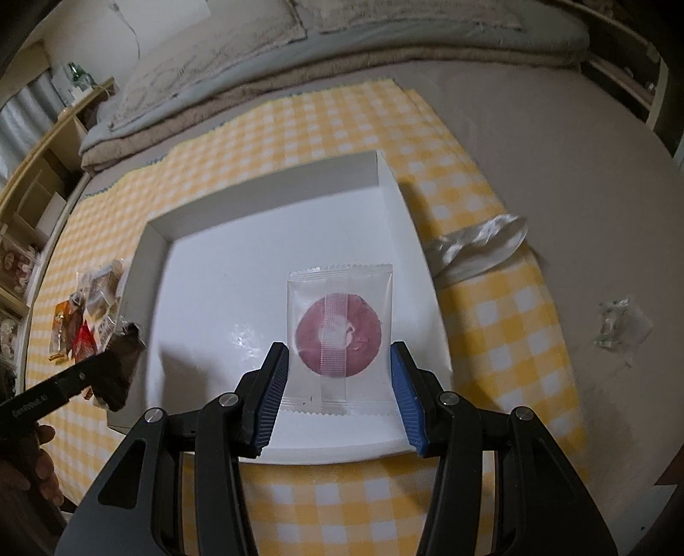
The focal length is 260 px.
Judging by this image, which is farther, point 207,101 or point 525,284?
point 207,101

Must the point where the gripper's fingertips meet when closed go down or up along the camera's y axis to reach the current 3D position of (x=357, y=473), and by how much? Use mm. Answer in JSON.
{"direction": "down", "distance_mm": 106}

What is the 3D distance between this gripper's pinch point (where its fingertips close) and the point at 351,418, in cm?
8.6

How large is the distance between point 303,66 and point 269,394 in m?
0.72

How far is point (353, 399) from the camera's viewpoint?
0.11m

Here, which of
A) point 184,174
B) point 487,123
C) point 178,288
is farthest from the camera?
point 184,174

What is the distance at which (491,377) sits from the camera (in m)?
0.17

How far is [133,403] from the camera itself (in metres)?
0.20

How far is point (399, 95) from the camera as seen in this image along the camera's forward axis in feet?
1.24

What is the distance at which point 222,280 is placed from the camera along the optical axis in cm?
26.2

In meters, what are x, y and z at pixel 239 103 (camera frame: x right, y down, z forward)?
(-0.264, -0.471, 0.550)

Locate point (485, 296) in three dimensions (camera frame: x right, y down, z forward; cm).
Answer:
(12.0, 1.2, 19.5)

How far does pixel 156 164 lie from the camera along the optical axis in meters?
0.46

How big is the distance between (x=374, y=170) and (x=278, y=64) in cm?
52.6

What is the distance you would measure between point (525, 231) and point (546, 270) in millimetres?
67

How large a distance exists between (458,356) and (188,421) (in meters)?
0.18

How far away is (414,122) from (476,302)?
28.7 cm

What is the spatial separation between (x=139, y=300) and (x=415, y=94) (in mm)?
532

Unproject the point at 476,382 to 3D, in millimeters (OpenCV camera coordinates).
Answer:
(102, 75, 168)

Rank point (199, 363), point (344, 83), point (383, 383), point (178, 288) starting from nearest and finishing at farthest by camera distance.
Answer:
point (383, 383), point (199, 363), point (178, 288), point (344, 83)

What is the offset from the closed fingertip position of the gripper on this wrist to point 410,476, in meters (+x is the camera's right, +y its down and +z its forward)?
(0.051, 0.106, 0.022)

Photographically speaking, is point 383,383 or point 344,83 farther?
point 344,83

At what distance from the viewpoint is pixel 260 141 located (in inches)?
14.89

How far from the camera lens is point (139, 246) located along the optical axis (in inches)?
10.23

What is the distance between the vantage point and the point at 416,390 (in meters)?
0.08

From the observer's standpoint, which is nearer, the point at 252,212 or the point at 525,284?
the point at 525,284

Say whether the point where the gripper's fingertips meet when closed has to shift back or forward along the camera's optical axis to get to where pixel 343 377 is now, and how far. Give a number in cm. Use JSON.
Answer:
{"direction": "back", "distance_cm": 1.9}
